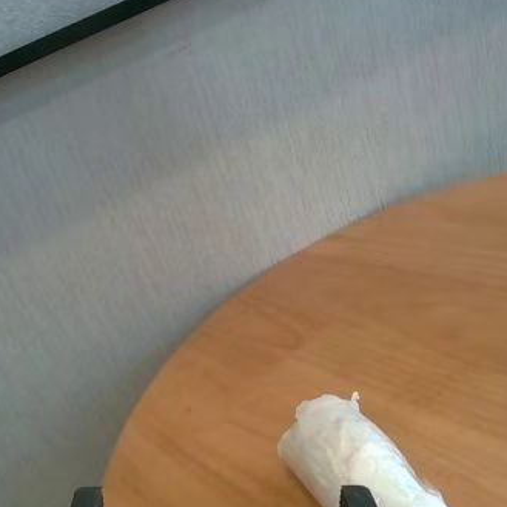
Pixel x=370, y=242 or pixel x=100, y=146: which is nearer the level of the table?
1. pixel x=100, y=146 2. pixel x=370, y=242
2.

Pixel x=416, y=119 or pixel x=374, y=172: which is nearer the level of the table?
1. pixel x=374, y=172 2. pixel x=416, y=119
1.

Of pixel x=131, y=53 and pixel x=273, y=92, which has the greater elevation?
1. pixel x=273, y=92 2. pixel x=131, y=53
2.

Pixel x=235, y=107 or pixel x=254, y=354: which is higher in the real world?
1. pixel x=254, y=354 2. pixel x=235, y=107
2.

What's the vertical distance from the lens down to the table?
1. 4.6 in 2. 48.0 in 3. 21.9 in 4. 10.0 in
4.

